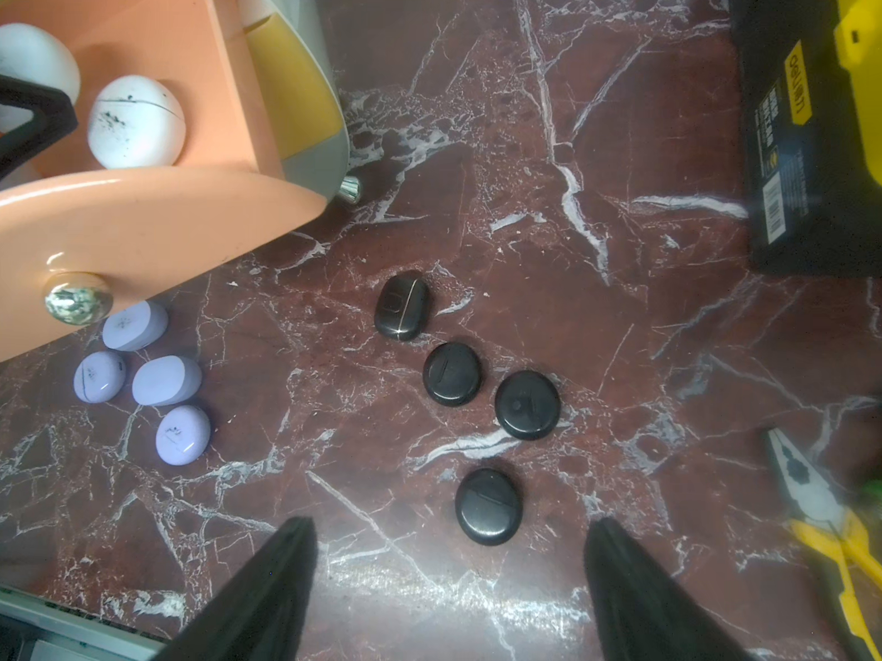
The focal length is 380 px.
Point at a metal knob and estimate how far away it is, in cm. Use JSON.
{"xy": [79, 300], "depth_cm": 16.2}
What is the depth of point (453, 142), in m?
0.37
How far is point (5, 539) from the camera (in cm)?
37.8
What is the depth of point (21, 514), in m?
0.38
